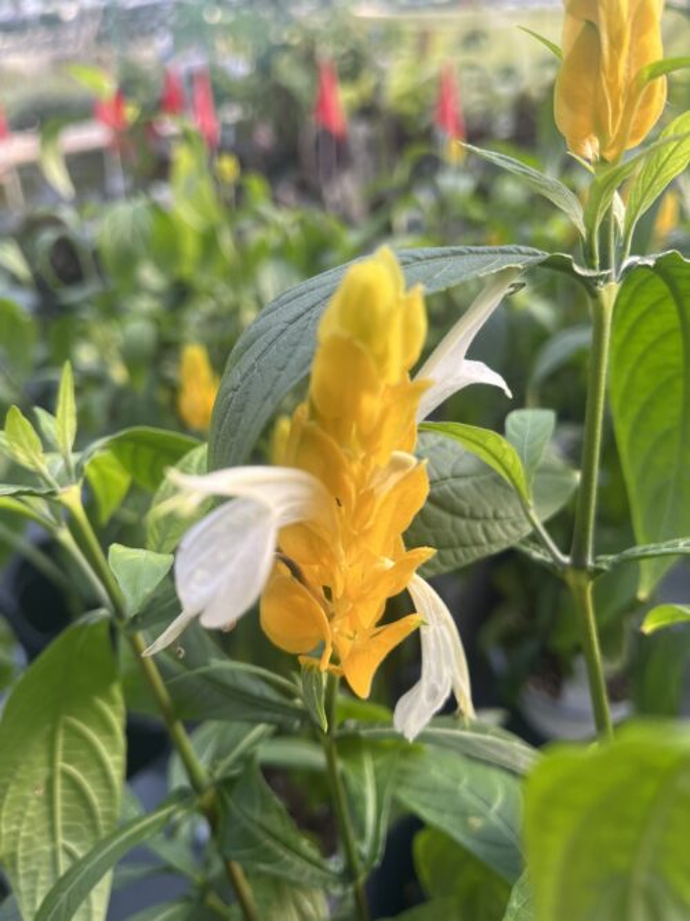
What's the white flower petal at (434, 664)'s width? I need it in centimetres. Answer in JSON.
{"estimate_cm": 1.1}

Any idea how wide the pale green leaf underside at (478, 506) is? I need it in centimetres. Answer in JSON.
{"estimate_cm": 3.6}

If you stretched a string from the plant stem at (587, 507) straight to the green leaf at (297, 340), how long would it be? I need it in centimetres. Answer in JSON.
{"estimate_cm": 11.2}

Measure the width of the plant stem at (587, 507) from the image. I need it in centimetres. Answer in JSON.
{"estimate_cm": 0.5}

